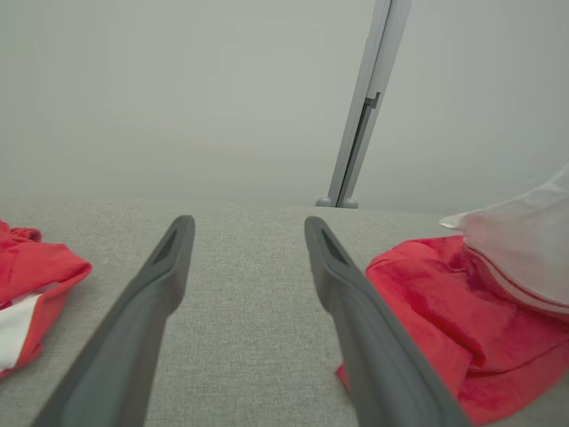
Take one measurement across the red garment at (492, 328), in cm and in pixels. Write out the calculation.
Real size ≈ 15.6 cm
Edges: (428, 239), (540, 394)
Size in the image = √((540 - 428)² + (394 - 239)²) = 191 px
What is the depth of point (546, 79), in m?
0.62
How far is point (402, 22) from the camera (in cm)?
56.5
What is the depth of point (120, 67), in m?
0.58
